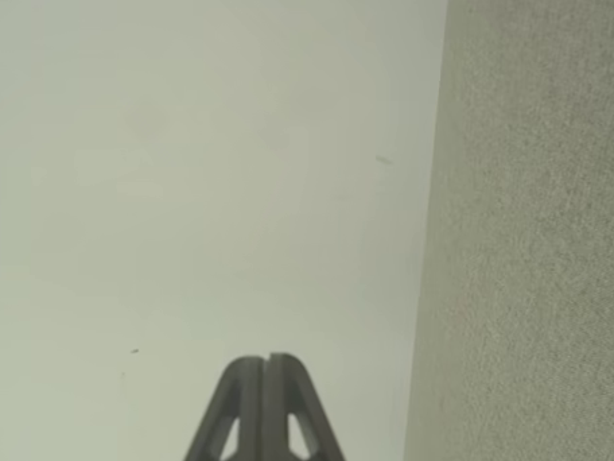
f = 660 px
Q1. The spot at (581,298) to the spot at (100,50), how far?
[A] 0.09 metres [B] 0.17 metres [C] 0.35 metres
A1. C

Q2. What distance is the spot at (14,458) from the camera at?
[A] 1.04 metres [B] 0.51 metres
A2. B

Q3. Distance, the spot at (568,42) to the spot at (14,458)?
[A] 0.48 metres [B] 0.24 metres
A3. A

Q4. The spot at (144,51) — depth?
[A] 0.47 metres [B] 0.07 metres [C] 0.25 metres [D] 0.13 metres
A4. A

